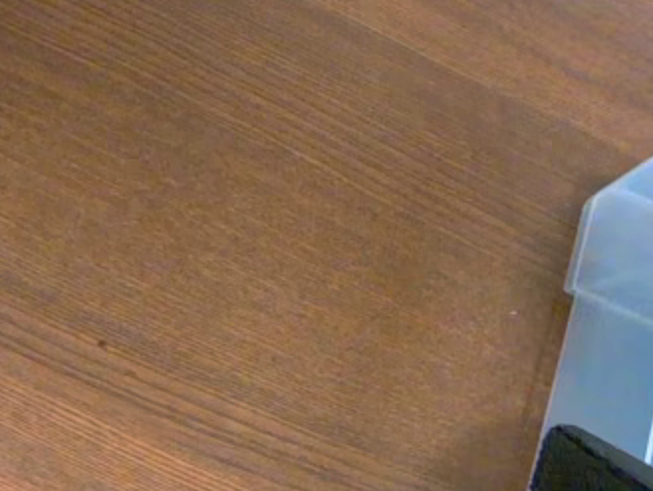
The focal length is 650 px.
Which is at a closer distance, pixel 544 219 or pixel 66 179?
pixel 66 179

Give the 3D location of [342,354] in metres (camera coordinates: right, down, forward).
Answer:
(0.008, 0.060, 0.360)

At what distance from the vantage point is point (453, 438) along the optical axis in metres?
0.366

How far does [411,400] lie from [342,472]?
0.055m

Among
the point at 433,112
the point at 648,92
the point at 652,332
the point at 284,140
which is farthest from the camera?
the point at 648,92

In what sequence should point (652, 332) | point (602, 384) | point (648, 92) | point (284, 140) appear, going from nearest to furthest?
point (652, 332) → point (602, 384) → point (284, 140) → point (648, 92)

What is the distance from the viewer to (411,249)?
38.7 centimetres

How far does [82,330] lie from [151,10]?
0.648 feet

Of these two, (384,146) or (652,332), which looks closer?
(652,332)

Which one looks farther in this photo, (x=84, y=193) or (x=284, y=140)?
(x=284, y=140)

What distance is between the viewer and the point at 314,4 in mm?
412

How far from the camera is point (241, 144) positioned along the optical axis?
37.5 cm

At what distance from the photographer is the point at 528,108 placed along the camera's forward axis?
1.425ft

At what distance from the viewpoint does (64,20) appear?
0.363 meters

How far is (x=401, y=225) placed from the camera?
38.9 cm

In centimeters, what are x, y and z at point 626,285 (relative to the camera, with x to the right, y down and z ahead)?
(14.8, 2.0, 34.6)

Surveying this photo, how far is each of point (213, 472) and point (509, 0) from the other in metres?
0.356

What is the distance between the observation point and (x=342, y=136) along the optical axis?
1.292 ft

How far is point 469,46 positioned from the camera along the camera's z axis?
0.434 meters

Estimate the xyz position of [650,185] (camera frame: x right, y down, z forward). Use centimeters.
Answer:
(16.6, -3.1, 35.9)

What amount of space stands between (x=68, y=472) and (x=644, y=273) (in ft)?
0.975

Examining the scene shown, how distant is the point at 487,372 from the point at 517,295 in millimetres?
51
